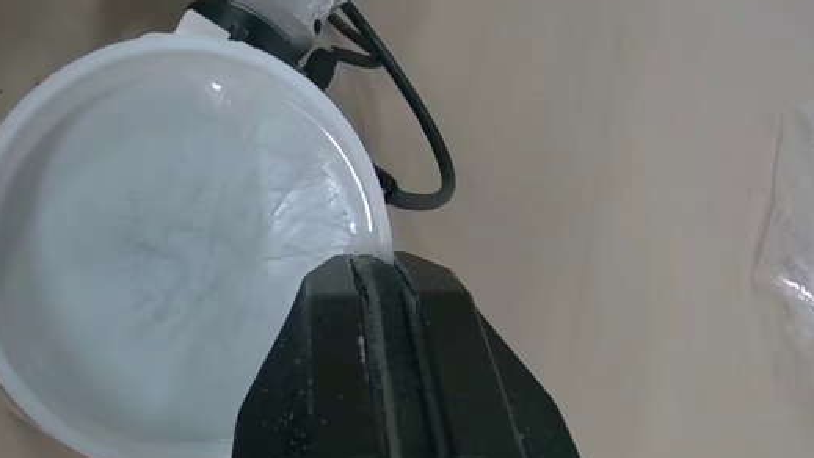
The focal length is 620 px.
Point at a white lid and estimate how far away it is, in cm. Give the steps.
Position in the image: (156, 198)
Endpoints: (29, 415), (287, 67)
Apparent size = √((287 - 29)² + (415 - 67)²) = 433 px
Actual size ≈ 6.7 cm
Depth = focal length × actual size / apparent size = 620 × 6.7 / 433 = 9.6 cm
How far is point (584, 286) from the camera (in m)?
0.340
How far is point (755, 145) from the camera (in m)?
0.451
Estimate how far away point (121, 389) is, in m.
0.098
